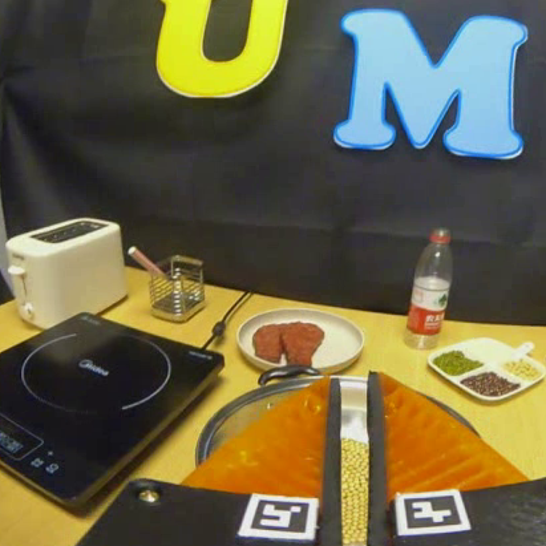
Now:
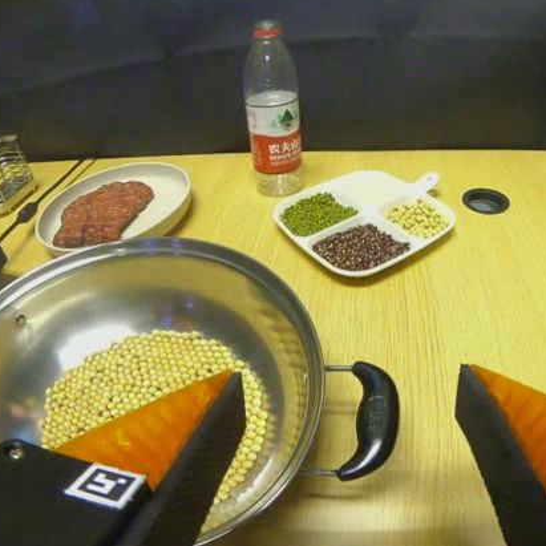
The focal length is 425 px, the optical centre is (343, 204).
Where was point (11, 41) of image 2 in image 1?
[195, 174]
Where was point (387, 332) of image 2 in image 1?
[510, 433]
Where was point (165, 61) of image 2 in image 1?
[339, 232]
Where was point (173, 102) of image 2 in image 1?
[337, 265]
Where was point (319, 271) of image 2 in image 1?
[465, 397]
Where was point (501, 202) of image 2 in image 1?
out of view
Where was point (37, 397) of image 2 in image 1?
hidden
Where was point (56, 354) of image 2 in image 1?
hidden
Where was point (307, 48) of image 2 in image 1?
[450, 243]
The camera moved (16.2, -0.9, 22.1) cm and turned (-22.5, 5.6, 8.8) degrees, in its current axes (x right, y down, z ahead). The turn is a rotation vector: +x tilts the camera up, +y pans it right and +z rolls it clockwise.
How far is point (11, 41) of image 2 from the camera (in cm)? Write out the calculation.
Same point in image 1: (195, 174)
Lens distortion: too large to triangulate
Estimated depth ≈ 52.8 cm
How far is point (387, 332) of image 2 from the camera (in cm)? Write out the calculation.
Same point in image 1: (510, 433)
Lens distortion: too large to triangulate
Estimated depth ≈ 31.9 cm
